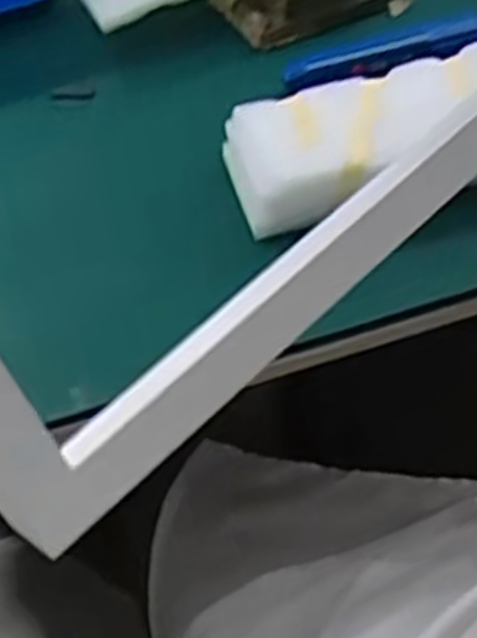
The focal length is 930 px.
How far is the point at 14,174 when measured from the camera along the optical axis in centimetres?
63.3

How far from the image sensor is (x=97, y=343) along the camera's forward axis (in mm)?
687

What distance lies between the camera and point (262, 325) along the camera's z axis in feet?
0.97

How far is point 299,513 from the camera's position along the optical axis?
64.5 cm

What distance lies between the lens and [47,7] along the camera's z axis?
2.298 feet

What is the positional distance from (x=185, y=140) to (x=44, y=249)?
0.407ft

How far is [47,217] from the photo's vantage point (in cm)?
64.6

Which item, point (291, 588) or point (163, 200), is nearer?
point (291, 588)

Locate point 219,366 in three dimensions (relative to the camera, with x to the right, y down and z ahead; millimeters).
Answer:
(-6, 15, 288)

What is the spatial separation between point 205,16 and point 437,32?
0.16 m

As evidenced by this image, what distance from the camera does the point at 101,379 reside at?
2.268 ft

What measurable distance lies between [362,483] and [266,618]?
5.46 inches

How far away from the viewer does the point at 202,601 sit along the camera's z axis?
0.60 meters

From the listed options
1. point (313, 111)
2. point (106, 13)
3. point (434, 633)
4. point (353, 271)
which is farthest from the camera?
point (106, 13)

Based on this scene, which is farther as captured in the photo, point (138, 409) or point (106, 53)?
point (106, 53)

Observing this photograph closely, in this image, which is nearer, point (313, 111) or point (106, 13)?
point (313, 111)

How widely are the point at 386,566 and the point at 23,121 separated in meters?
0.38

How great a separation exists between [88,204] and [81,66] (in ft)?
0.30

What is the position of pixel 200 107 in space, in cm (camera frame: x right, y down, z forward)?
(-2.7, -14.5, 66.3)

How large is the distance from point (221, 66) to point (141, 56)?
2.17 inches

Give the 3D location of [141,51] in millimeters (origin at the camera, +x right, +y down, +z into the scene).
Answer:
(-67, -182, 661)

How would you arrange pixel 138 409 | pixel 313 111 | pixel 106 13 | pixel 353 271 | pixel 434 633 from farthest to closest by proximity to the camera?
1. pixel 106 13
2. pixel 313 111
3. pixel 434 633
4. pixel 353 271
5. pixel 138 409

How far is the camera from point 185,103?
661 mm
